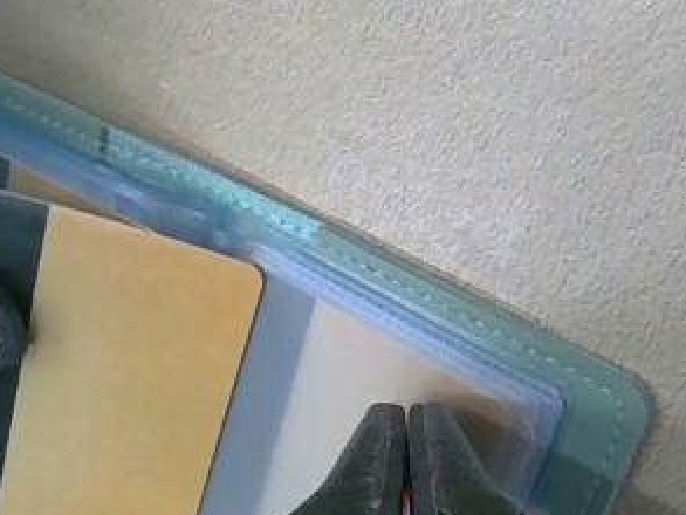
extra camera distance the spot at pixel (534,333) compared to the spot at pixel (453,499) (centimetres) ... 4.3
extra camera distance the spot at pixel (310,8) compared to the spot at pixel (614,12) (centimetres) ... 2.6
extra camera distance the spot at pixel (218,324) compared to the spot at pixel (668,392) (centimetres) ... 3.5
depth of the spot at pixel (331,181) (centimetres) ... 16.0
